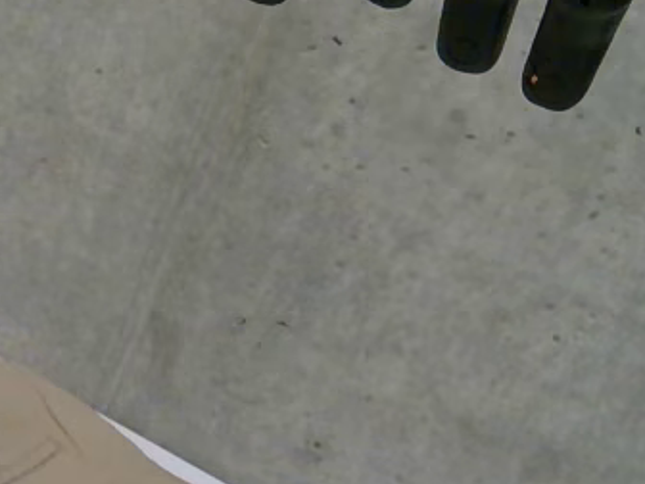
| the spot at (258, 95) depth | 708 mm |
| the spot at (594, 346) depth estimate | 657 mm |
| lens-to-spot at (308, 166) distance | 701 mm |
| the spot at (123, 235) range from camera | 738 mm |
